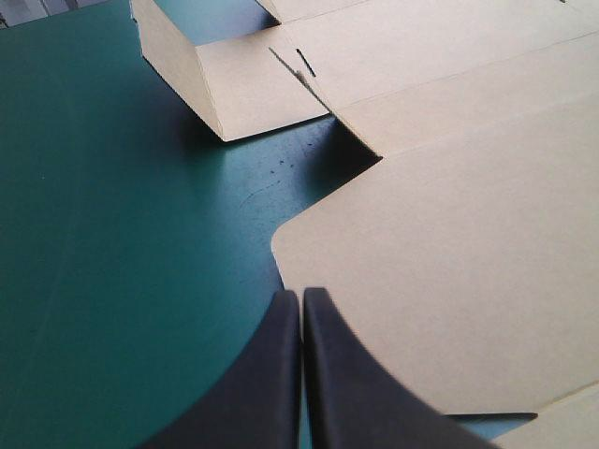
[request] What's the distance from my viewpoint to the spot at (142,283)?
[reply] 0.312 metres.
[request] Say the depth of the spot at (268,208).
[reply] 0.346 metres.
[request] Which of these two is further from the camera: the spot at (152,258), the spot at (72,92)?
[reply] The spot at (72,92).
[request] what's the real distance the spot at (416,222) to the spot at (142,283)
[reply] 0.191 metres.
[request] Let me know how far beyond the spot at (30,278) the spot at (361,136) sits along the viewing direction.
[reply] 0.064 metres.
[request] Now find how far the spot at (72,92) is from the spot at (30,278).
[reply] 0.236 metres.
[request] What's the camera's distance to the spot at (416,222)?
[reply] 0.322 metres.
